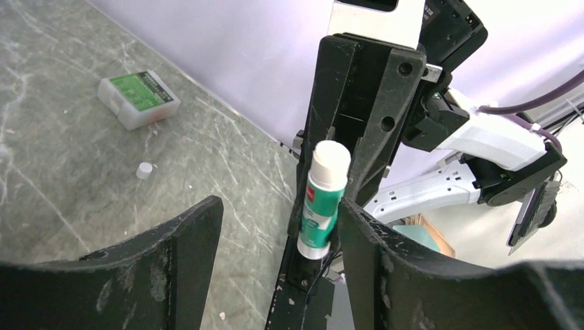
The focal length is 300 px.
Q1. how far is the hand from the small white cap located at x=144, y=168 at the finger tips
Answer in centimetres.
A1. 38.8 centimeters

Q2. Which side of the fingers is the glue stick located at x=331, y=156 on, and how far over in centimetres?
A2. Right 2.4 centimeters

Q3. Tell me how much farther the gripper must advance to line up with the glue stick. Answer in centimetres.
A3. 0.8 centimeters

